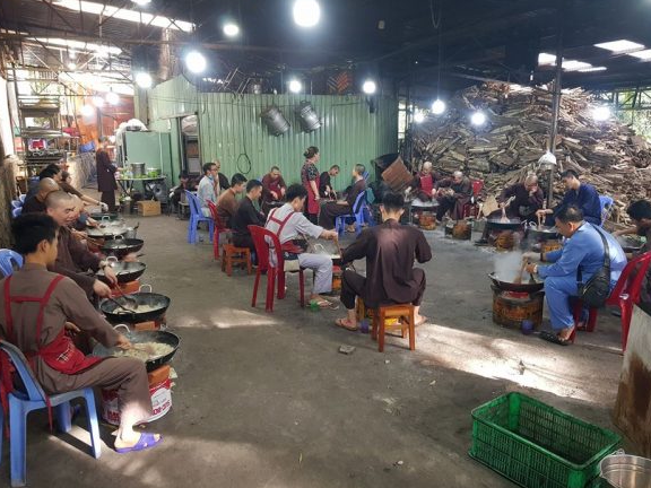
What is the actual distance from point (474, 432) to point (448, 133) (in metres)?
12.5

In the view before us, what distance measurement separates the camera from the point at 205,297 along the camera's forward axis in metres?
6.59

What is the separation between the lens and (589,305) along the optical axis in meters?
5.00

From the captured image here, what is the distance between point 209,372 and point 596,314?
14.4 feet

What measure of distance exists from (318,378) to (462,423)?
134cm

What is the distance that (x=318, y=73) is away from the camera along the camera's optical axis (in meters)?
14.6

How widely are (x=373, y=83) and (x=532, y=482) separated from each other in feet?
38.9

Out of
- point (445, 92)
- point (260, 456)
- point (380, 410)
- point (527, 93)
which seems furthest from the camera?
point (445, 92)

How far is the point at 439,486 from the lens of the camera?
2.94 metres

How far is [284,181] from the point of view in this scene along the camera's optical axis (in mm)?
12517

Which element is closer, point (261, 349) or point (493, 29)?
point (261, 349)

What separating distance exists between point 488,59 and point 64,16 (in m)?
11.9

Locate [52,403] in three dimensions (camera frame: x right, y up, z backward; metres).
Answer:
(-1.72, -1.01, -2.94)

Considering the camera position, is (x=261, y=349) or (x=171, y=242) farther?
(x=171, y=242)

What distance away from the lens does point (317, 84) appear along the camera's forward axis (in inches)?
583

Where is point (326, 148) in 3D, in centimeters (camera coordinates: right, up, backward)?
(2, 274, -1338)

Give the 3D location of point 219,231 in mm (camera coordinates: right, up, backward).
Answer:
(-1941, 239, -8558)

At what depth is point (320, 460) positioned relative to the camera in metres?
3.19

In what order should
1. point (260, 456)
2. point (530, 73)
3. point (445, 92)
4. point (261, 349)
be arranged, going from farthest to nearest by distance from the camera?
point (445, 92), point (530, 73), point (261, 349), point (260, 456)

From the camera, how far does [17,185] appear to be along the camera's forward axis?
35.5 feet

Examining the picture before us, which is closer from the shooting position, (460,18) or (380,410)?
(380,410)

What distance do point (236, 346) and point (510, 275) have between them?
3.40m

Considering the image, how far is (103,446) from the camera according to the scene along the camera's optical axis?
3309mm
